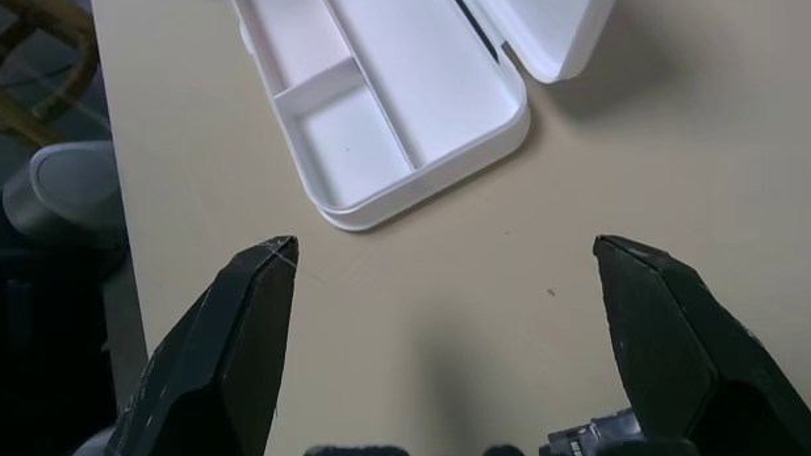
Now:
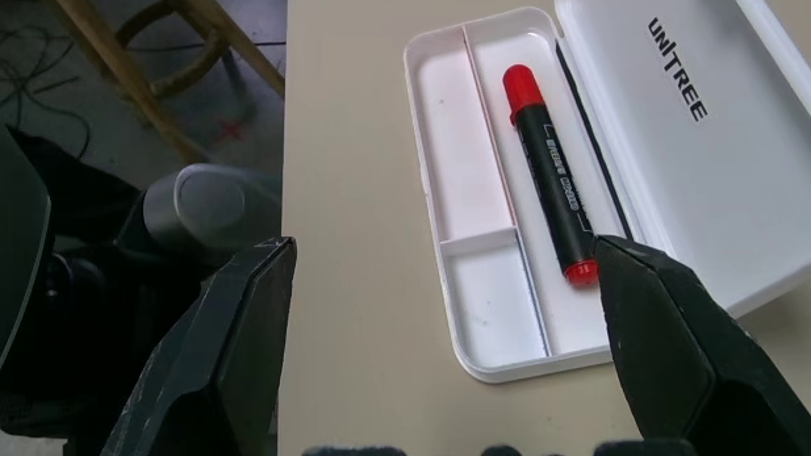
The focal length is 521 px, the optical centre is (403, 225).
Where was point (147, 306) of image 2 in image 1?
[26, 303]
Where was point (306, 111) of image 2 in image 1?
[115, 19]
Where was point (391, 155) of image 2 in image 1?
[213, 34]
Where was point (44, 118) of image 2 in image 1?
out of view
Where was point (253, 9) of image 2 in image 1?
hidden
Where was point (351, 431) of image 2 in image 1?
hidden
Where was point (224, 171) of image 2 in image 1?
[88, 145]
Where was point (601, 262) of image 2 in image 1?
on the gripper
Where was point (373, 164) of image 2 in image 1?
[196, 49]
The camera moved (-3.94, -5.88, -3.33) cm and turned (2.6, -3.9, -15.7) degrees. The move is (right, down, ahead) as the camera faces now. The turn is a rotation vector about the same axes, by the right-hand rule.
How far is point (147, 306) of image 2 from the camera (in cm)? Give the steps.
In image 1: (26, 303)
Lens distortion: small
Corrected for the turn = (26, 303) rotated by (-2.6, 3.9, 15.7) degrees = (66, 227)
Parallax in x = 66 - 147 = -81 px
Pixels from centre = 66 - 403 = -337 px
Depth = (focal length * move right - pixels from centre * move ahead) / parallax = (521 * (-3.94) - (-337) * (-3.33)) / (-81) = (-2052.74 - 1122.21) / (-81) = -3174.95 / (-81) = 39.2 cm
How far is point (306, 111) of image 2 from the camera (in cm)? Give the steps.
In image 1: (115, 19)
Lens distortion: small
Corrected for the turn = (115, 19) rotated by (-2.6, 3.9, 15.7) degrees = (223, -10)
Parallax in y = -10 - 111 = -121 px
Pixels from centre = -10 - 225 = -235 px
Depth = (focal length * move down - pixels from centre * move ahead) / parallax = (521 * (-5.88) - (-235) * (-3.33)) / (-121) = (-3063.48 - 782.55) / (-121) = -3846.03 / (-121) = 31.8 cm
